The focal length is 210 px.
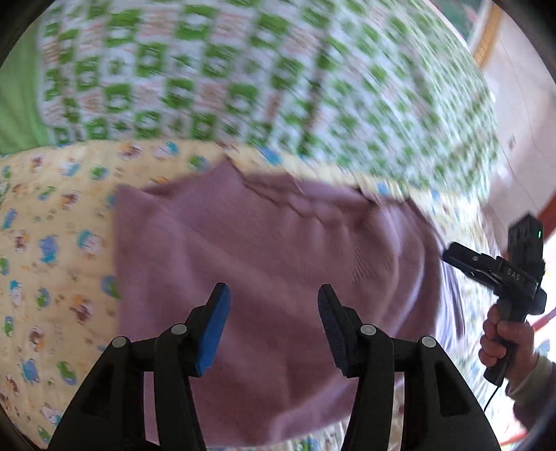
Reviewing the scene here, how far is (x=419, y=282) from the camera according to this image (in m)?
0.257

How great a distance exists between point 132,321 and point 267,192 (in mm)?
192

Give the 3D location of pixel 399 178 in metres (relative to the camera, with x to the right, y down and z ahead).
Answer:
(0.269, -0.116, 0.392)

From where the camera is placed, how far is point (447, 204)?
427 millimetres

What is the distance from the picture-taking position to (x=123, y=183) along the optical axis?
0.677 ft

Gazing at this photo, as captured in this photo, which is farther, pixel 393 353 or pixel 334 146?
pixel 334 146

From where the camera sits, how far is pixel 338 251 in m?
0.255

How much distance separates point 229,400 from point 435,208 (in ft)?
1.825

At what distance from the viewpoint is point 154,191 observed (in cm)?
19.5

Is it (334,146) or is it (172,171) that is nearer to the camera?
(172,171)

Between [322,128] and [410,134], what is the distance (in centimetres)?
18.1

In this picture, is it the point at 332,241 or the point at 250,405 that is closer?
the point at 250,405

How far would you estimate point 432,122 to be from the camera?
0.279m

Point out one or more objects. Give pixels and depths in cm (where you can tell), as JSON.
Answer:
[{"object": "mauve knit garment", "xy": [271, 278], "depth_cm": 21.1}, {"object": "green-and-white checked blanket", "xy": [226, 76], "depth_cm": 20.4}, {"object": "yellow cartoon-print sheet", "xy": [52, 243]}]

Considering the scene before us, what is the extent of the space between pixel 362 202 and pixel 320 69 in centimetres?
19.3

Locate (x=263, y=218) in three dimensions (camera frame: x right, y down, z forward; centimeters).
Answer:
(-1.0, -1.5, 23.1)

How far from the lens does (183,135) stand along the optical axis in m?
0.258

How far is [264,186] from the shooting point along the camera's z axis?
0.240 metres
